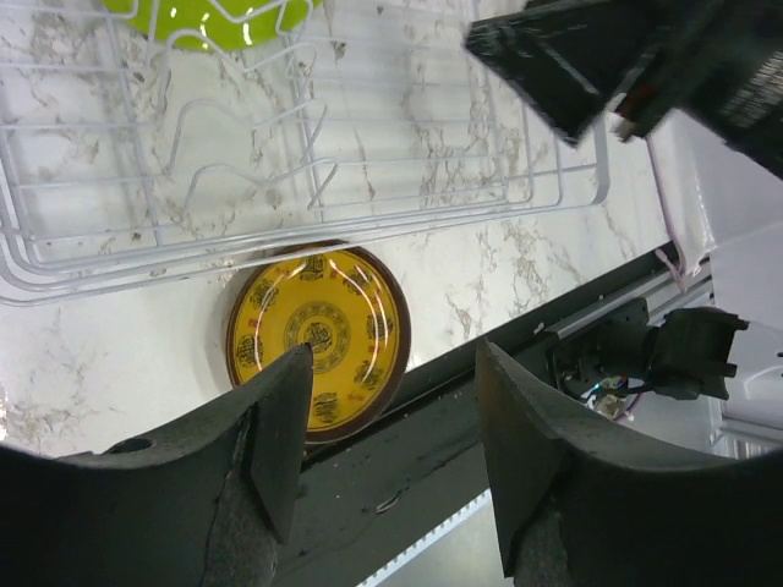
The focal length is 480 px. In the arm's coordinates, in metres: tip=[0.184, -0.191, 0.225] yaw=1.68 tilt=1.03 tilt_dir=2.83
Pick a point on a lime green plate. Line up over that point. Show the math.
Lime green plate: pixel (226, 31)
Where the gripper would land: (218, 328)
Gap right in the picture ≈ -0.005 m
Gap up in the picture ≈ 0.187 m
Picture right, in the arm's axes = (cos(yaw), sin(yaw)) = (cos(1.68), sin(1.68)) = (-0.109, 0.994)
Picture up, in the arm's axes = (-sin(yaw), cos(yaw)) = (-0.994, -0.109)
Move = gap right * picture right + gap up * picture up = -0.005 * (-0.109, 0.994) + 0.187 * (-0.994, -0.109) = (-0.185, -0.025) m
Goal = tip + move = (0.184, -0.191) + (-0.185, -0.025) = (-0.001, -0.216) m
Length of the move = sqrt((-0.185)^2 + (-0.025)^2) = 0.187 m
Lined up already (within 0.02 m)? 0.187 >= 0.02, so no
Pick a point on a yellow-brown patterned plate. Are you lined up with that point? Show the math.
Yellow-brown patterned plate: pixel (338, 302)
Where the gripper would land: (218, 328)
Gap right in the picture ≈ 0.089 m
Gap up in the picture ≈ 0.017 m
Picture right, in the arm's axes = (cos(yaw), sin(yaw)) = (cos(1.68), sin(1.68)) = (-0.109, 0.994)
Picture up, in the arm's axes = (-sin(yaw), cos(yaw)) = (-0.994, -0.109)
Move = gap right * picture right + gap up * picture up = 0.089 * (-0.109, 0.994) + 0.017 * (-0.994, -0.109) = (-0.027, 0.087) m
Goal = tip + move = (0.184, -0.191) + (-0.027, 0.087) = (0.157, -0.104) m
Length of the move = sqrt((-0.027)^2 + 0.087^2) = 0.091 m
Lined up (within 0.02 m)? 0.091 >= 0.02, so no
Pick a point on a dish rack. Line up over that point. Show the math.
Dish rack: pixel (159, 162)
Where the gripper would land: (218, 328)
Gap right in the picture ≈ -0.038 m
Gap up in the picture ≈ 0.107 m
Picture right, in the arm's axes = (cos(yaw), sin(yaw)) = (cos(1.68), sin(1.68)) = (-0.109, 0.994)
Picture up, in the arm's axes = (-sin(yaw), cos(yaw)) = (-0.994, -0.109)
Move = gap right * picture right + gap up * picture up = -0.038 * (-0.109, 0.994) + 0.107 * (-0.994, -0.109) = (-0.102, -0.049) m
Goal = tip + move = (0.184, -0.191) + (-0.102, -0.049) = (0.082, -0.240) m
Length of the move = sqrt((-0.102)^2 + (-0.049)^2) = 0.113 m
Lined up already (within 0.02 m)? 0.113 >= 0.02, so no
